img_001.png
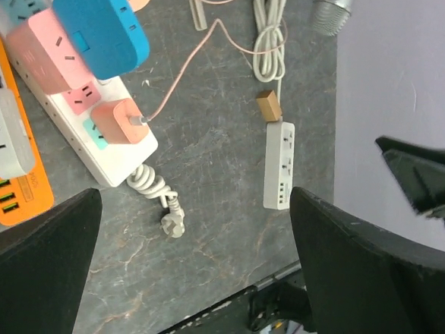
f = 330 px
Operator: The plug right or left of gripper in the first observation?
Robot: Left.
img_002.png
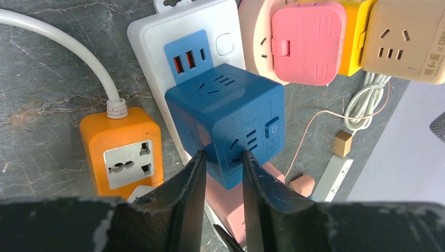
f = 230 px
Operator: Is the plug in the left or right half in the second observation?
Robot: Left.
